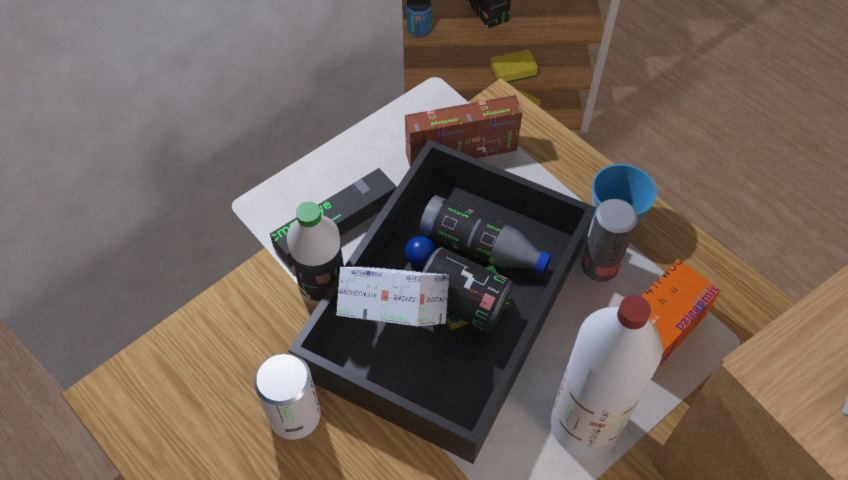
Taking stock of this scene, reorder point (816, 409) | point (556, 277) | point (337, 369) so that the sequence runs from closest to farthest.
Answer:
point (816, 409) < point (337, 369) < point (556, 277)

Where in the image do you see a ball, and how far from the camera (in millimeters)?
(419, 250), 1187 millimeters

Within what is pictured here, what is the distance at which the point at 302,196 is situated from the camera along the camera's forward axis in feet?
4.23

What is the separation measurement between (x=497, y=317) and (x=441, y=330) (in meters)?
0.09

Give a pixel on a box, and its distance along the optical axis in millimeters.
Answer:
(467, 128), 1261 millimeters

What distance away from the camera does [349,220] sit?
4.051 feet

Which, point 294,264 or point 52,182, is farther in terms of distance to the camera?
point 52,182

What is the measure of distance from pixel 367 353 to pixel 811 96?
6.465ft

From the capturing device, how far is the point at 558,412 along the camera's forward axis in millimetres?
1039

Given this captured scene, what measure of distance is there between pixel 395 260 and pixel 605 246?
29.5 cm

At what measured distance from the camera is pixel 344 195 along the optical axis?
4.087 feet

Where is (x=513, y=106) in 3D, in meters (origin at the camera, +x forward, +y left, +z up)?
(1.266, -0.132, 0.196)

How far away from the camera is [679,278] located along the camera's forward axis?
112.6cm

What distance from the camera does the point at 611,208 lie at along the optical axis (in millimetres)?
1114

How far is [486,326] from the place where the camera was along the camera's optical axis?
3.612 feet

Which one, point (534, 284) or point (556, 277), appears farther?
point (534, 284)

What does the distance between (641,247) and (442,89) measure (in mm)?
416

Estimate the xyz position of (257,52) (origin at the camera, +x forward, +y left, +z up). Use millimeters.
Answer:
(1356, 263, 296)

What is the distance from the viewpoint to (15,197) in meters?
1.20
